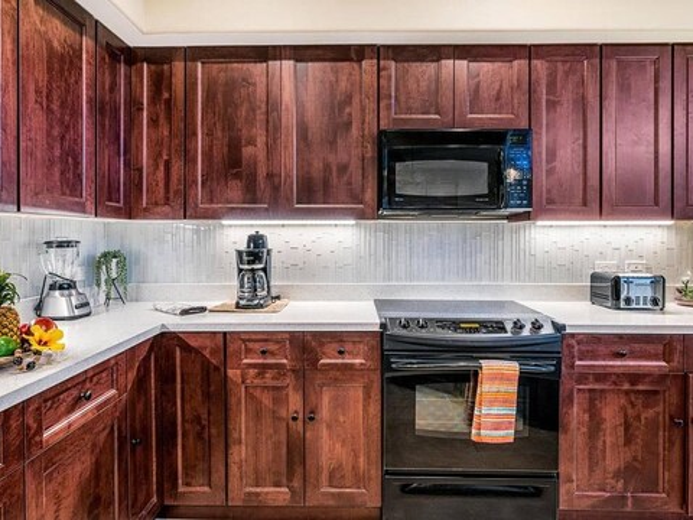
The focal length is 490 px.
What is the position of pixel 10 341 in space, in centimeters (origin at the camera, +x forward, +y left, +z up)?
(141, 97, -24)

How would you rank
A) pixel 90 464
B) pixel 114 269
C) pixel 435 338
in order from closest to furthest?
pixel 90 464, pixel 435 338, pixel 114 269

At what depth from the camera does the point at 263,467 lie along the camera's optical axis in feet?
7.11

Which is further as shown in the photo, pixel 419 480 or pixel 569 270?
pixel 569 270

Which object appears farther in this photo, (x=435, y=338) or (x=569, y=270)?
(x=569, y=270)

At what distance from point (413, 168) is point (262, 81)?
2.83 ft

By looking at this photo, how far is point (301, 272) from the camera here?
2796 millimetres

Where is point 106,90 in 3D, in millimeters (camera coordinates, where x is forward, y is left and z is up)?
(2232, 1098, 774)

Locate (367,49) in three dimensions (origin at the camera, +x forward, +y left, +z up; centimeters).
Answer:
(243, -10, 103)

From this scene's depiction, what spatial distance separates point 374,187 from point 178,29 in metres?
1.19

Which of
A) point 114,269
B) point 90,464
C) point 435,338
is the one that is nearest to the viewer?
point 90,464

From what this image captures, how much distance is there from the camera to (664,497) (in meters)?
2.15

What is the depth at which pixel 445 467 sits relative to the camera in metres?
2.15

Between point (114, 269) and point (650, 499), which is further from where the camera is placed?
point (114, 269)

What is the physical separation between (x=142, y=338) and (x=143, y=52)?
145 centimetres

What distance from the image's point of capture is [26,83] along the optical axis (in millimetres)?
1699

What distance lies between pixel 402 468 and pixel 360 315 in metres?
0.69

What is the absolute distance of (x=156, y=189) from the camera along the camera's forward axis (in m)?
2.46

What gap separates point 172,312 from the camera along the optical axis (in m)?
2.33

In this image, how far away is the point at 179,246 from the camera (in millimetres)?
2793

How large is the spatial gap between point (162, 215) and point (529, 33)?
1979 millimetres

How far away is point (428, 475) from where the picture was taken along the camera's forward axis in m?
2.16

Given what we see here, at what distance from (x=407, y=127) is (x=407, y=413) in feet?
4.41
